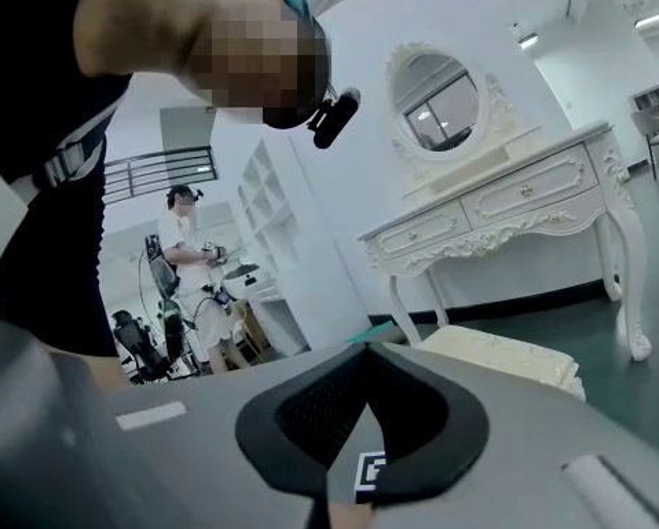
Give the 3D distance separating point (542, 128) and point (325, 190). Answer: Just about 145.3 cm.
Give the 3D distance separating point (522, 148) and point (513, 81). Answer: Just about 33.3 cm.
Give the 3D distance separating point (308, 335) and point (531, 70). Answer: Just about 200.7 cm.
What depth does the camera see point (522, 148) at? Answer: The depth is 51.8 cm.
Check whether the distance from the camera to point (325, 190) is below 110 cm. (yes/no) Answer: No
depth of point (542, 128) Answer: Somewhere near 42.3 cm.
